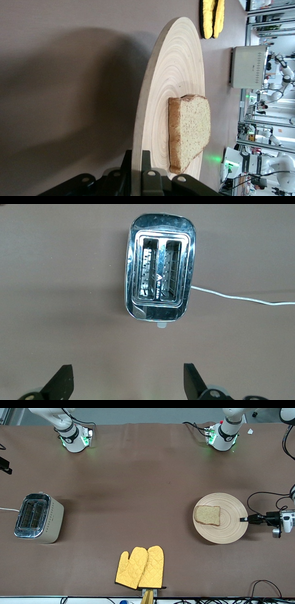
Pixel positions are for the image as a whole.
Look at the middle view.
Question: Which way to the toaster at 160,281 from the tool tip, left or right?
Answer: right

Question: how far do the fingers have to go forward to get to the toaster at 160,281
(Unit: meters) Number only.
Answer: 0.280

